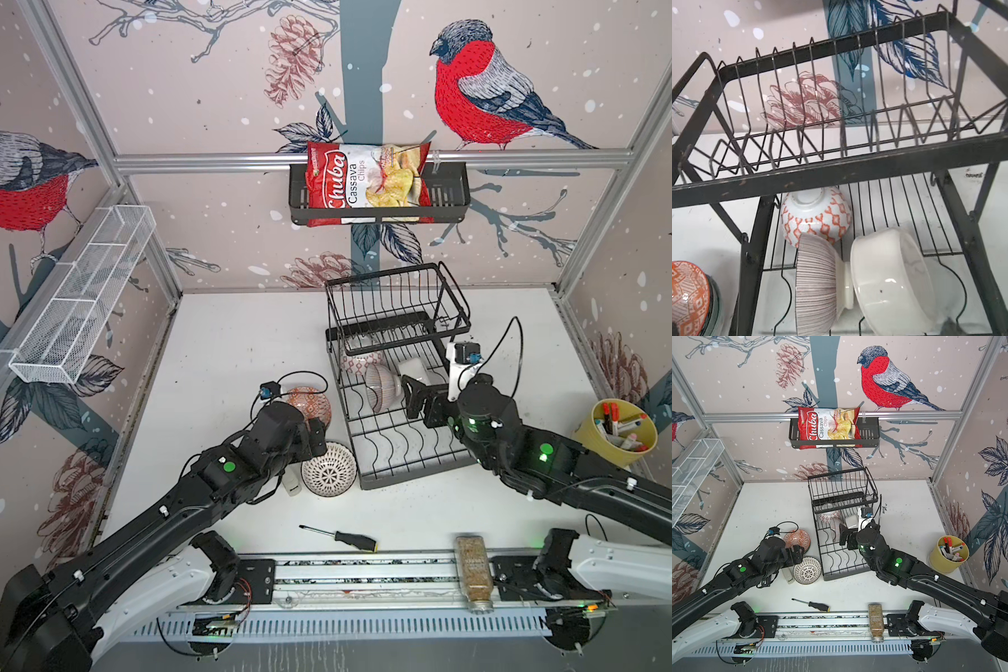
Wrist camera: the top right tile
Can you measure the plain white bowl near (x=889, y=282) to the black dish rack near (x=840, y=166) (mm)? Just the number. 142
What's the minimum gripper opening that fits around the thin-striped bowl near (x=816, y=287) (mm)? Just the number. 60
